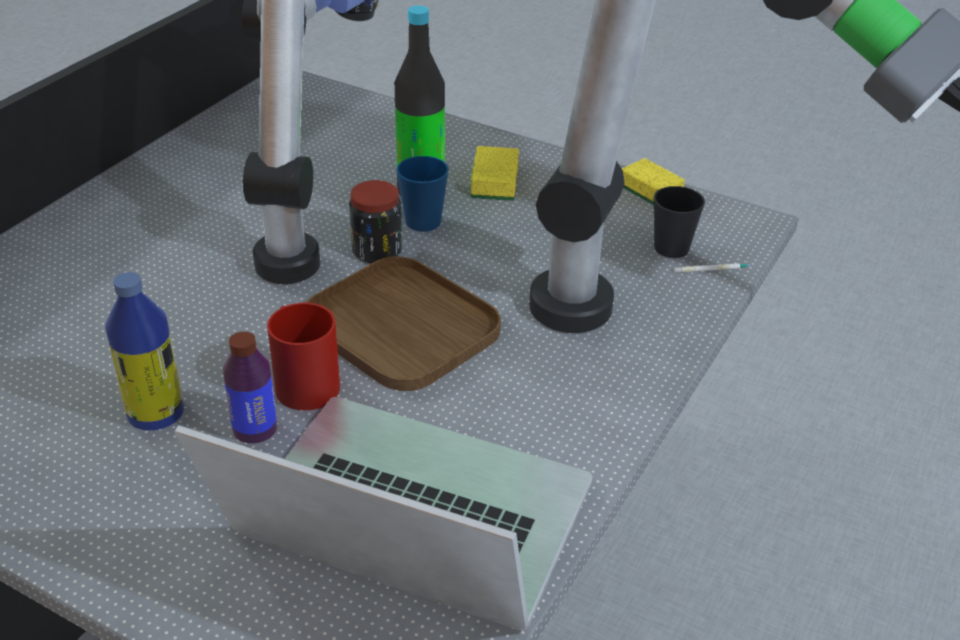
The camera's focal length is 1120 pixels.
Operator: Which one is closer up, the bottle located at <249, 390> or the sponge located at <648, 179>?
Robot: The bottle
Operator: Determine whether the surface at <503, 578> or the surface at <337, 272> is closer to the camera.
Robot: The surface at <503, 578>
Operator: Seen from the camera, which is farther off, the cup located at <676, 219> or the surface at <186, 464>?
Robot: The cup located at <676, 219>
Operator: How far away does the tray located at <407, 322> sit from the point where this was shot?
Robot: 5.0 ft
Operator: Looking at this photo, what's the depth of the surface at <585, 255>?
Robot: 4.8 ft
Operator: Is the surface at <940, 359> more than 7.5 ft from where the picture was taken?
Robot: Yes
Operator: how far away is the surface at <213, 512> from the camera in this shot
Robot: 4.1 ft
